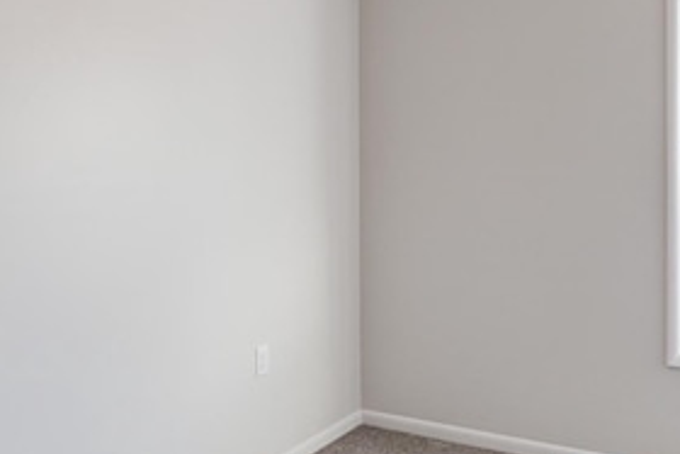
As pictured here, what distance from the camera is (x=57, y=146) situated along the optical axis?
7.67ft

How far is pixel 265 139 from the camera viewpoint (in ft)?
10.5

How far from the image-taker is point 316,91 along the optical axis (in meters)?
3.48

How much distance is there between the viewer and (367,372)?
12.8ft

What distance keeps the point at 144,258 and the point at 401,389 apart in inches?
65.1

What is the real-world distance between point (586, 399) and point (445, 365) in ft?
2.20

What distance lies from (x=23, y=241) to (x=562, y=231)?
216 centimetres

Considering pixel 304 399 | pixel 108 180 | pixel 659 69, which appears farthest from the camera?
pixel 304 399

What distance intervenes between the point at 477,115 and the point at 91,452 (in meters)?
2.09

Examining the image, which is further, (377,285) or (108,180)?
(377,285)

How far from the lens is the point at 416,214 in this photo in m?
3.66

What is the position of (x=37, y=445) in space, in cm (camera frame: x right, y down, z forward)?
(-88, 63, 235)

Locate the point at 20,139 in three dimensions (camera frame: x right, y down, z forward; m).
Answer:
(-0.92, -0.26, 2.23)

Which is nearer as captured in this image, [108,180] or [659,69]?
[108,180]

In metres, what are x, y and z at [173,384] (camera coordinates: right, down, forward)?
(-0.59, 0.55, 2.81)

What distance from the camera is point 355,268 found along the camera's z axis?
3833 millimetres

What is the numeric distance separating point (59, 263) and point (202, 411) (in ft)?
2.91

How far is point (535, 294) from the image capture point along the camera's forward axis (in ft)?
11.1

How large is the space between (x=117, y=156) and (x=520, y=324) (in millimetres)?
1927

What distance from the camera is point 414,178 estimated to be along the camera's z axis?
365 cm

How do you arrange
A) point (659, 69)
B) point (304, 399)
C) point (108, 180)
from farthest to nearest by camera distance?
point (304, 399), point (659, 69), point (108, 180)

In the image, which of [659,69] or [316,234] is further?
[316,234]

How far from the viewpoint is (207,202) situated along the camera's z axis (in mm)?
2916
